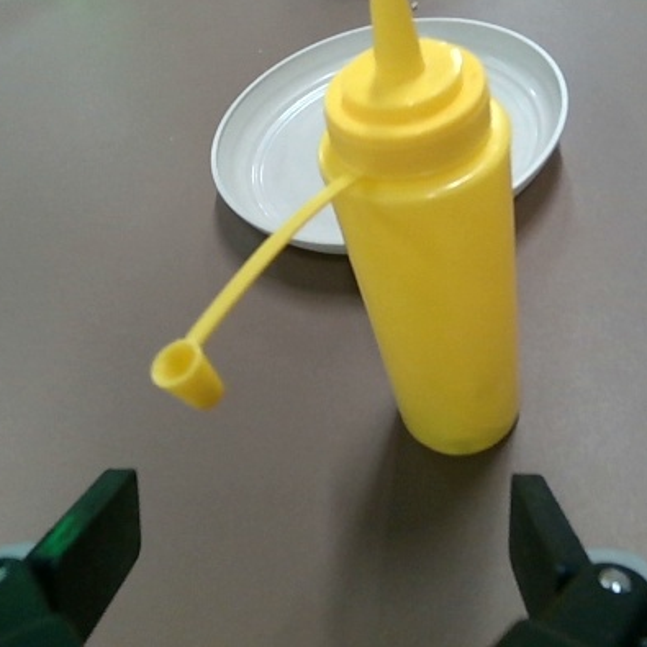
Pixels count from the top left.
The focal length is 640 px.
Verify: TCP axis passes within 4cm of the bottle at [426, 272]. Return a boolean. False
